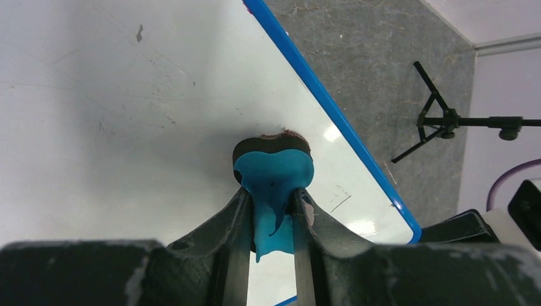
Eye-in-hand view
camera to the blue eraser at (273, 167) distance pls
12.6 cm
